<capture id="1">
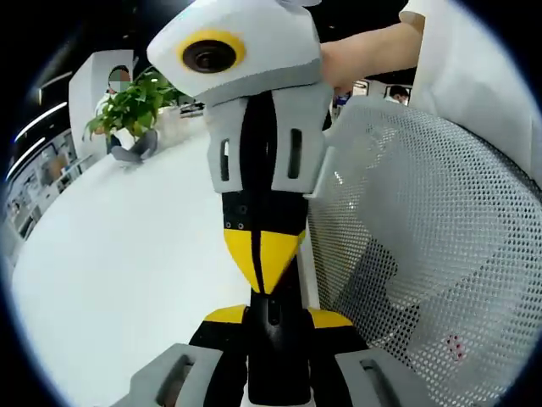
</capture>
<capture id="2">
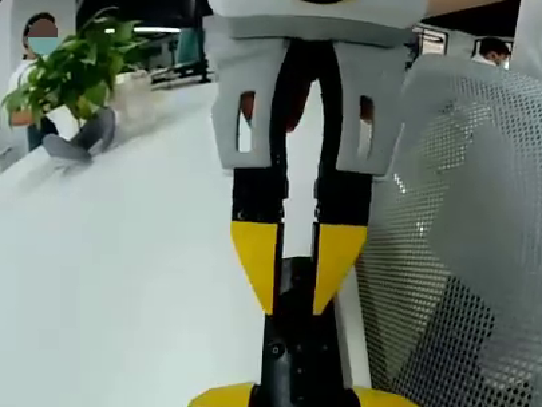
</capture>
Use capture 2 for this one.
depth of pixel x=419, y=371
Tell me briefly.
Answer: Roughly 12.5 cm from the viewpoint.
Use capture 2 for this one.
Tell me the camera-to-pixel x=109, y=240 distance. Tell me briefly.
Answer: 23.9 cm or so.
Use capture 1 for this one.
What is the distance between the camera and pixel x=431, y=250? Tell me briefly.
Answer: Around 10.3 cm.
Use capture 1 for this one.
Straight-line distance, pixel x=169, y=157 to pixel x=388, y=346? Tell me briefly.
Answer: Best guess: 56.7 cm.
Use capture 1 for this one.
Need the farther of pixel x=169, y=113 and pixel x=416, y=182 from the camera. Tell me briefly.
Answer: The farther one is pixel x=169, y=113.
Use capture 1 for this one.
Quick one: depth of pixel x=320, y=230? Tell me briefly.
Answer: Maybe 20.6 cm.
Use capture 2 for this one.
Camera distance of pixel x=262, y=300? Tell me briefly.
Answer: I'd estimate 11.9 cm.
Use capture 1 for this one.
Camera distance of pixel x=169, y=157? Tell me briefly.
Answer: 40.2 cm or so.
